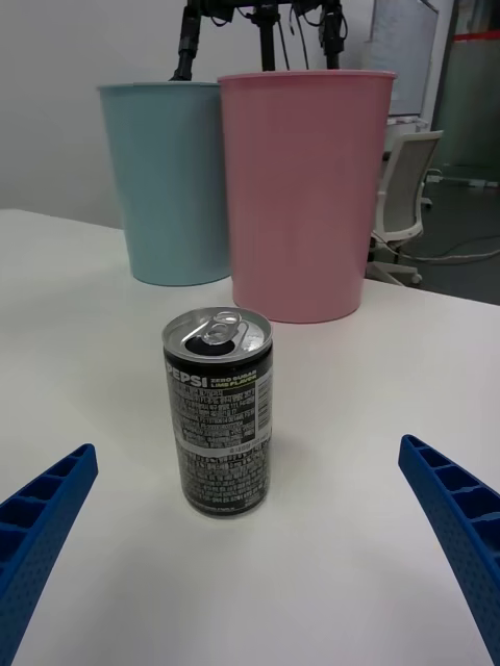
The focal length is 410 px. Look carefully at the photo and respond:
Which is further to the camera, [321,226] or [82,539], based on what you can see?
[321,226]

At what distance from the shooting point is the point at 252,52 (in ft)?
7.402

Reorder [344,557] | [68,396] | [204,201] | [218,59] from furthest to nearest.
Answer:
[218,59] → [204,201] → [68,396] → [344,557]

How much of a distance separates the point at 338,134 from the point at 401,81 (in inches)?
161.26

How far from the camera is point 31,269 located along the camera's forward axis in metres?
0.581

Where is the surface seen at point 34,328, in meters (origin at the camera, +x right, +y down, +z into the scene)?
(-0.219, -0.008, 0.422)

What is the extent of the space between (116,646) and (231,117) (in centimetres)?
37.8

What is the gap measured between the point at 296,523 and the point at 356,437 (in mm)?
81

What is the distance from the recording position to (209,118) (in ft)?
1.417

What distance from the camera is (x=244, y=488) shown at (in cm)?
21.2

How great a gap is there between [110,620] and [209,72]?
92.84 inches

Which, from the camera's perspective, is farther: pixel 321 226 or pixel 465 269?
pixel 465 269

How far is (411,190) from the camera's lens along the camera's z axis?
2310 mm

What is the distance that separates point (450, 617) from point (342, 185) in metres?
0.313

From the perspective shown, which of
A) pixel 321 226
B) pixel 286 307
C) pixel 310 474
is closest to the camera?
pixel 310 474

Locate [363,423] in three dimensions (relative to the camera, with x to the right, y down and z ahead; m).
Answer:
(0.082, 0.061, 0.288)

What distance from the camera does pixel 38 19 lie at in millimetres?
1328

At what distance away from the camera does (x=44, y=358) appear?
1.212 feet

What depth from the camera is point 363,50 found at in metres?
2.910

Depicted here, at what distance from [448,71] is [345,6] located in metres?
3.879

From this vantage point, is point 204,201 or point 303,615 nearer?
point 303,615

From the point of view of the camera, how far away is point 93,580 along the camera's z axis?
192 mm

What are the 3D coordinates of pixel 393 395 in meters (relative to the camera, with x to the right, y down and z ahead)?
(0.113, 0.046, 0.314)
